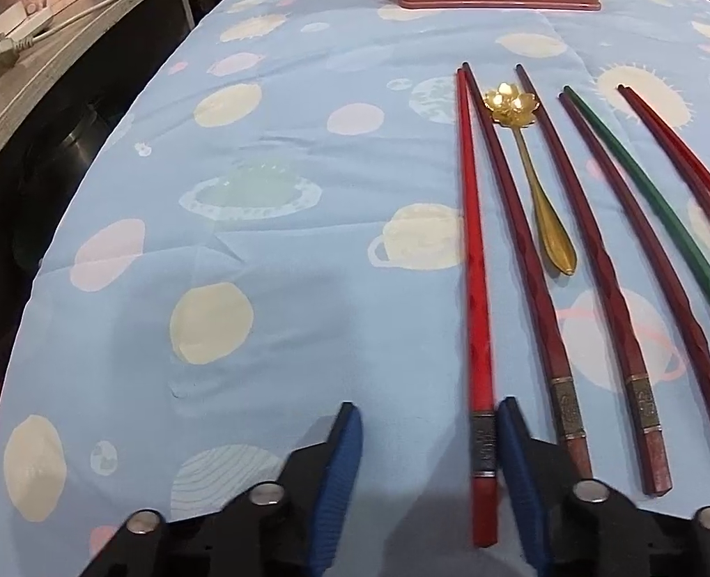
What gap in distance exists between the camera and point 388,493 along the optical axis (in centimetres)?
11.3

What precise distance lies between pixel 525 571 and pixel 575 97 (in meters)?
0.226

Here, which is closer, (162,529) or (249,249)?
(162,529)

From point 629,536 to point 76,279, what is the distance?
0.766 feet

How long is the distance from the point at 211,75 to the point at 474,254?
0.795ft

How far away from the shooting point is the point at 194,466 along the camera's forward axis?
4.98 inches

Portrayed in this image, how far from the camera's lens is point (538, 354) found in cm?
12.8

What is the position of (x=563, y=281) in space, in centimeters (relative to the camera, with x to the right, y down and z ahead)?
(7.4, -0.3, 14.1)

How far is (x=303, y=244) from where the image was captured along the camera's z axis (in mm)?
169

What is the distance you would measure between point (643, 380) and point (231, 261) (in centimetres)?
15.9

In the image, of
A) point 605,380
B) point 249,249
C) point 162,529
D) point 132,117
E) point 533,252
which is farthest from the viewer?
point 132,117

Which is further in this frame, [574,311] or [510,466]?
[574,311]

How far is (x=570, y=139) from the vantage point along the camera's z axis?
18.2 cm

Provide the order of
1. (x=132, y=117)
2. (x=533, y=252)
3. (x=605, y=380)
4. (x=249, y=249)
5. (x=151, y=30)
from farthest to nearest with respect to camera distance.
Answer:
(x=151, y=30), (x=132, y=117), (x=249, y=249), (x=533, y=252), (x=605, y=380)

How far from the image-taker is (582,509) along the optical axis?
6.4 cm

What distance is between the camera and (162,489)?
0.404 ft

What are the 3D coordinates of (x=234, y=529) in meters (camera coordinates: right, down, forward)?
(-0.024, 0.044, 0.068)

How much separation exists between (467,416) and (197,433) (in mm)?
89

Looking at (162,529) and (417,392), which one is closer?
(162,529)

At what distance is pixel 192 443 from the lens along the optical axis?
131mm

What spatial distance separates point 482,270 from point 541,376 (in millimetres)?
44

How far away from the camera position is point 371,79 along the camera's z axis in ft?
0.762

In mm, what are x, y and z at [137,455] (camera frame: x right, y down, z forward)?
(-80, 58, 131)
